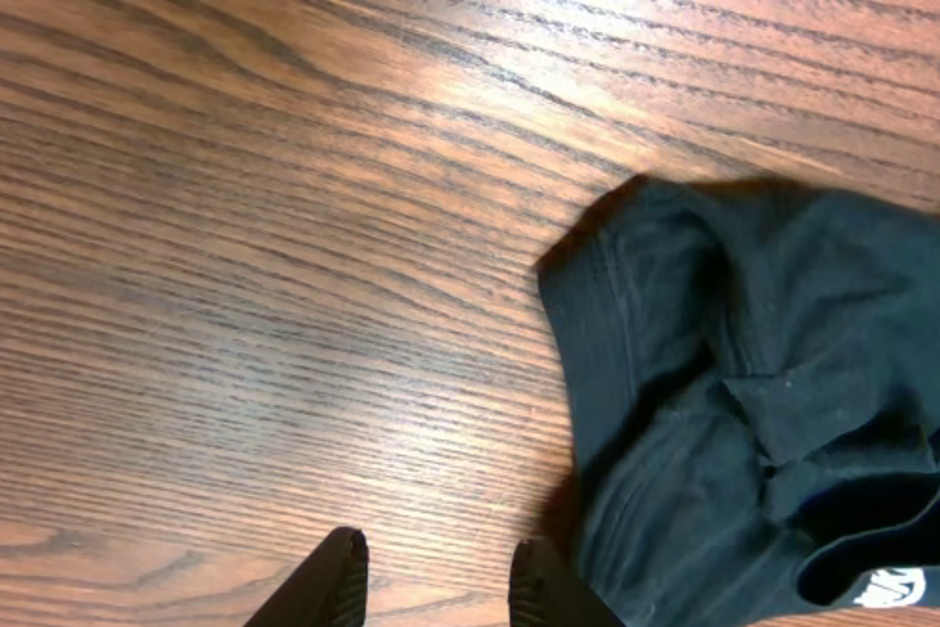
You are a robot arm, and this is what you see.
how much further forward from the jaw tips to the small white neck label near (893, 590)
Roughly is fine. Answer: Roughly 8 centimeters ahead of the tips.
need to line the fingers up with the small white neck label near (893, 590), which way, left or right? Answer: Right, that's it.
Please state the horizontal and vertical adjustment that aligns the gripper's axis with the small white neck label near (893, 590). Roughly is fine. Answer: Move the gripper 15 centimeters right and 9 centimeters down.
